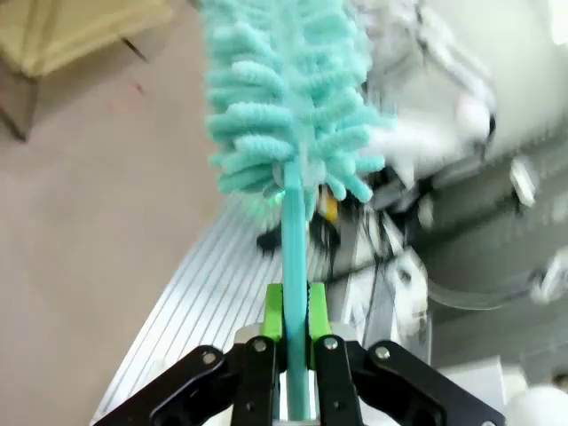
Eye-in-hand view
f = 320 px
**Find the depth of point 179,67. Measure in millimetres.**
781 millimetres

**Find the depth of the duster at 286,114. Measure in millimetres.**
121 millimetres

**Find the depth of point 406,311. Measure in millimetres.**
1238 millimetres

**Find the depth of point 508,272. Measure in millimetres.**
2333 millimetres

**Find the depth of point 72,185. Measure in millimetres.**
476 millimetres

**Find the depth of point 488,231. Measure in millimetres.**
2739 millimetres

